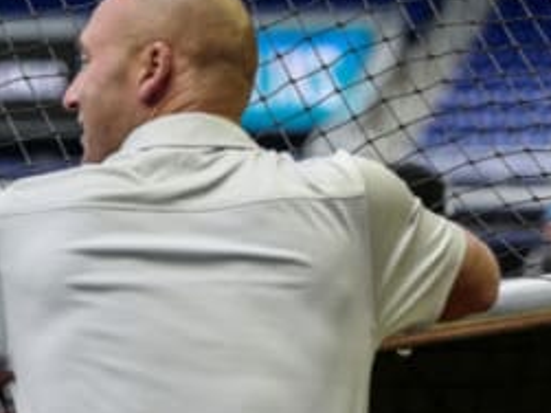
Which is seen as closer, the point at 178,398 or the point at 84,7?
the point at 178,398

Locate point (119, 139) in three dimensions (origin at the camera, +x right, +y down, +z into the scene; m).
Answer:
(-0.15, -0.07, 4.13)

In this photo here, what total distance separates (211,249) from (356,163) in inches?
9.6

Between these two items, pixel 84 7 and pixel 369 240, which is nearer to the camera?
pixel 369 240

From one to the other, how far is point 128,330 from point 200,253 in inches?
4.4

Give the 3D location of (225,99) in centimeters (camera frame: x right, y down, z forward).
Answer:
(-5, -10, 415)

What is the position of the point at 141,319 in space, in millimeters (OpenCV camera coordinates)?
(-120, 101, 3781)

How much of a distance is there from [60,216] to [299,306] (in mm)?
237

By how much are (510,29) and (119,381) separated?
782 centimetres

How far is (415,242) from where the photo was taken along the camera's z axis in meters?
4.15

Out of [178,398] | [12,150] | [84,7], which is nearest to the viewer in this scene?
[178,398]

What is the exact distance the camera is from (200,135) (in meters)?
4.04

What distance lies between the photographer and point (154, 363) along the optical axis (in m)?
3.75

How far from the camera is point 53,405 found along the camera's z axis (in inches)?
149

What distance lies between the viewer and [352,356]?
395 cm

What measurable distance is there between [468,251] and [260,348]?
0.48 metres

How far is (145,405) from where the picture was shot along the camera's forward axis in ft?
12.2

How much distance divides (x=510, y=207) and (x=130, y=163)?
16.6 feet

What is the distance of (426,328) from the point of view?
4360 mm

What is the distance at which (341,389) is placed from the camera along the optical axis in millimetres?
3907

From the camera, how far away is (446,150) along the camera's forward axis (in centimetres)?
1097

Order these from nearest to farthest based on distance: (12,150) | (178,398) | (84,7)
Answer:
(178,398) < (12,150) < (84,7)

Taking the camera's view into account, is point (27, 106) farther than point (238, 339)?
Yes
